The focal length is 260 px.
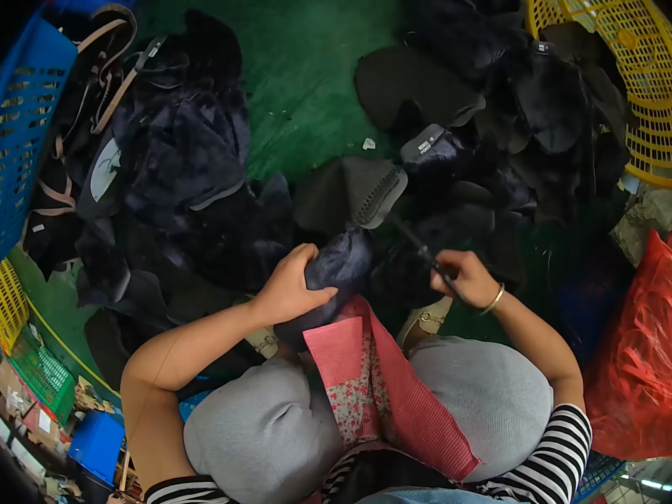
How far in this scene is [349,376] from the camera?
0.308m

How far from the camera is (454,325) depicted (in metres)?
0.666

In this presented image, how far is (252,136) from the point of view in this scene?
0.406 m

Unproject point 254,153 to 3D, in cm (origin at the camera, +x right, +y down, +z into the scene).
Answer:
(-14.6, -17.4, 42.0)

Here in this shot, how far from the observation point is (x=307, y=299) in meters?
0.300

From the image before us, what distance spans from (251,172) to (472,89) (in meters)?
0.402

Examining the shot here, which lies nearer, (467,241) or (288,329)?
(288,329)

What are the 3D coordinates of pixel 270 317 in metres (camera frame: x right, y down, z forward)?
(-0.076, 0.074, 0.283)

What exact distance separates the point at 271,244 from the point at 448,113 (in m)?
0.344

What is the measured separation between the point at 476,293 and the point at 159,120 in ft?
1.694

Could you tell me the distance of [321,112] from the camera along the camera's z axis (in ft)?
1.302

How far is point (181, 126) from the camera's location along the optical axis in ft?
0.896

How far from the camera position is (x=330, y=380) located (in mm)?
296

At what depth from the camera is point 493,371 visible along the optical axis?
0.182 meters

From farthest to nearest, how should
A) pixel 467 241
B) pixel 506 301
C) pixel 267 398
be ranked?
pixel 467 241 > pixel 506 301 > pixel 267 398

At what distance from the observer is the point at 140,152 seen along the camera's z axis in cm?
26.9

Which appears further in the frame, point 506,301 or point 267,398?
point 506,301

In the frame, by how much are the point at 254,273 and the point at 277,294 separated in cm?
14.5

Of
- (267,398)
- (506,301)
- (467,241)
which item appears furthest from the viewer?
(467,241)

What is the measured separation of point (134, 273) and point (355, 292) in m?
0.510

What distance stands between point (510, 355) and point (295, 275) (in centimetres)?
25.5

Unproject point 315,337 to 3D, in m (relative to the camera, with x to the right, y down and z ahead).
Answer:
(-0.029, 0.114, 0.334)
